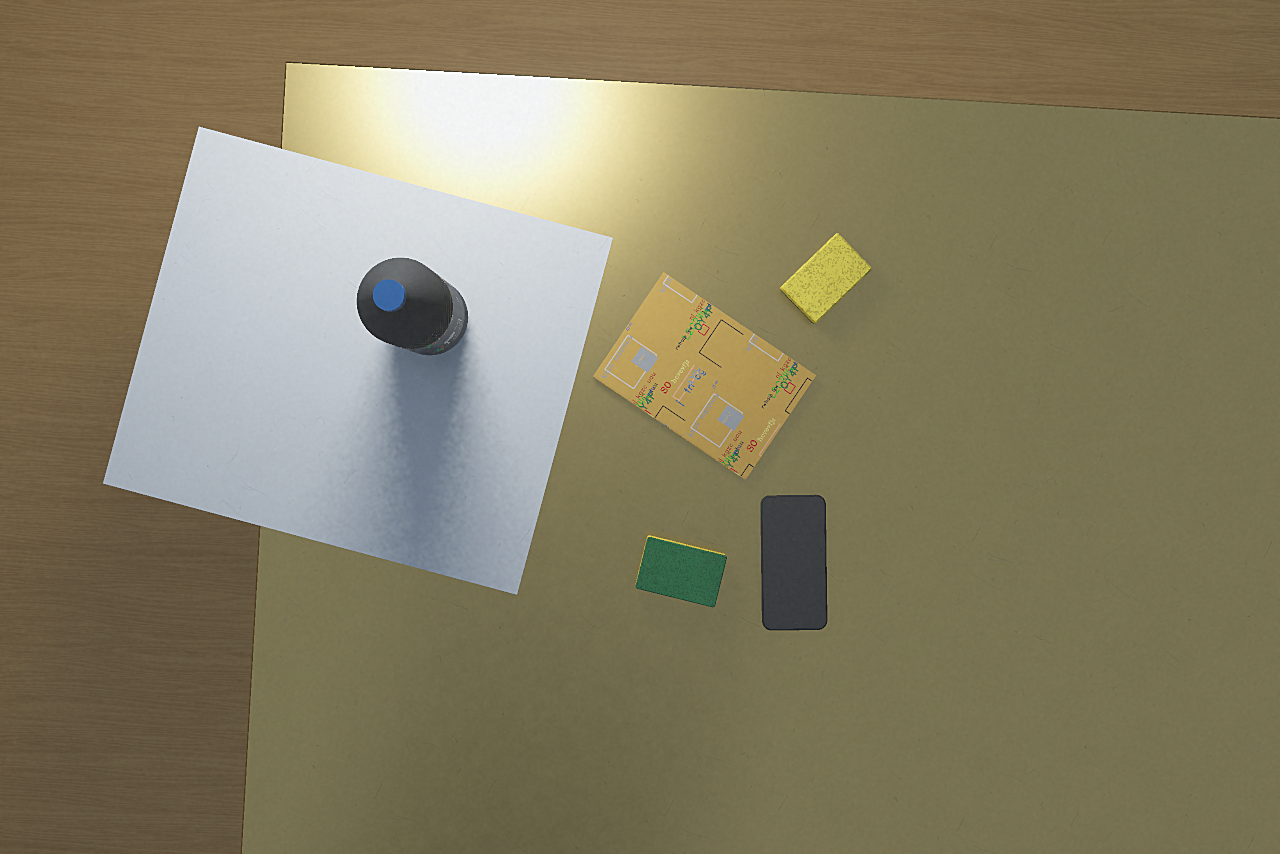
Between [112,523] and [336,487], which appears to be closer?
[336,487]

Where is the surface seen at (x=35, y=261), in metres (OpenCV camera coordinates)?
(-1.016, -0.278, 2.782)

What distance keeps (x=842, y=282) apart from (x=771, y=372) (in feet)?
0.42

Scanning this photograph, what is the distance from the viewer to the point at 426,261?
1.89 m

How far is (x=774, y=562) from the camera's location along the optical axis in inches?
74.10

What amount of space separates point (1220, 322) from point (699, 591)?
67.0 cm

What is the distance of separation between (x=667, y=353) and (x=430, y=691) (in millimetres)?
471

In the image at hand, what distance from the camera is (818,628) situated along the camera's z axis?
188.2 centimetres

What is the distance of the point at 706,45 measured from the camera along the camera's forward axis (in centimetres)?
278.2

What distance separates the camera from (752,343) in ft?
6.17

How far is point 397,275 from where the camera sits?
1617mm

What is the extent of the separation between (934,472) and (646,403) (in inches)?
13.33

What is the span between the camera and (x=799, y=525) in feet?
6.17

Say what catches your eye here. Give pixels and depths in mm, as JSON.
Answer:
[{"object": "bottle", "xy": [411, 307], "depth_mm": 1612}, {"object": "sponge", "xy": [825, 278], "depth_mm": 1860}]

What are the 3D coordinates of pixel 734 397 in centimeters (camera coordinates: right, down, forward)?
(10.7, -3.4, 187.9)

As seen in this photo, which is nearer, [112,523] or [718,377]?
[718,377]

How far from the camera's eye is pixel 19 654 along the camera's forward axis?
278.1 cm
